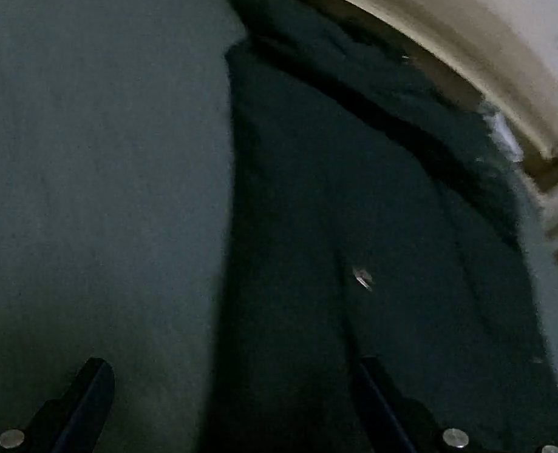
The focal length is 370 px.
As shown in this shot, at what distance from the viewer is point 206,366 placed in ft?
0.472

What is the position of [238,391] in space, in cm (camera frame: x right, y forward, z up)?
(-1.6, 14.3, -6.9)

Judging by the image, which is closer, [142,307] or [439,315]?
[142,307]

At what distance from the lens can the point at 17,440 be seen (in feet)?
0.191

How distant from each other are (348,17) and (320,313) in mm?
688

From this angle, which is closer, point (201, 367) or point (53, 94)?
point (201, 367)

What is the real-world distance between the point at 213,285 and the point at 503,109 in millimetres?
880

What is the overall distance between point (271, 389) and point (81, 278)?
9.4 cm

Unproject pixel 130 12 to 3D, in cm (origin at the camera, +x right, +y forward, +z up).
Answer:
(-12.1, 26.4, 19.1)

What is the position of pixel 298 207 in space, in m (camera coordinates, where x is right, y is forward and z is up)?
(0.012, 0.226, 0.012)

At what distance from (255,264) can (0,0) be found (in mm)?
290

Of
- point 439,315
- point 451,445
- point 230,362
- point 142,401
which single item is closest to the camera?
point 451,445

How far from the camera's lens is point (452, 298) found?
0.276m

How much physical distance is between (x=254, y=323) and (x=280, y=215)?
72mm

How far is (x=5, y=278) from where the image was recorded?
11.2 cm

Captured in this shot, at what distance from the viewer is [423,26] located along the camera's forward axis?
648mm

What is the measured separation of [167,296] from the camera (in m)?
0.151

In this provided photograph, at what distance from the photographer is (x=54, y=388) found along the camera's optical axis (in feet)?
0.336

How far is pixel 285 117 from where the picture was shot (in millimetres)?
279

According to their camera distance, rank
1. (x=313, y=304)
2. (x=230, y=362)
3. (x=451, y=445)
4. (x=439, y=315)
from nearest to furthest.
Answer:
(x=451, y=445) → (x=230, y=362) → (x=313, y=304) → (x=439, y=315)

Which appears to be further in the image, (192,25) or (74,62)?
(192,25)

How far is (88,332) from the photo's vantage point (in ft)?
0.400

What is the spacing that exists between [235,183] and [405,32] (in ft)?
2.171
